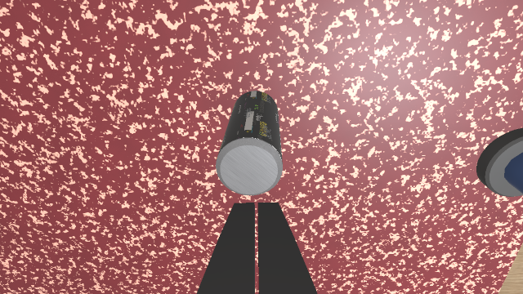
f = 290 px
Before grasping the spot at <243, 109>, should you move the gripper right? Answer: No.
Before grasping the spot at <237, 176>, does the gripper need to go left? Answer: Yes.
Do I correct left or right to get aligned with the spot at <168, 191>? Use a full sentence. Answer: Aligning the TCP with the spot at <168, 191> requires a shift to the left.
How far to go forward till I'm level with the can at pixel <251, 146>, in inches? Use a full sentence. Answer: Moving straight along its axis, the tool tip reaches the level of the can at pixel <251, 146> after 4.6 in.
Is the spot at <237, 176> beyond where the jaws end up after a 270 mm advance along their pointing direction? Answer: No.
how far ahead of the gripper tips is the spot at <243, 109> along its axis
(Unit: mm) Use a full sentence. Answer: For the fingertips to be even with the spot at <243, 109>, the arm must advance 188 mm.
